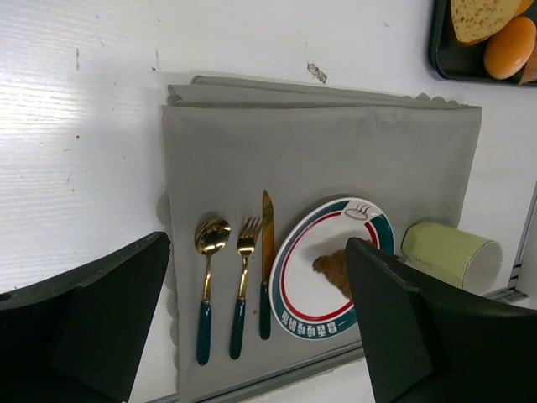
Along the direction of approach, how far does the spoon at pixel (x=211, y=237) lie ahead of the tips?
around 0.111 m
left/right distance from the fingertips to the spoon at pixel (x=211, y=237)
left: 0.054 m
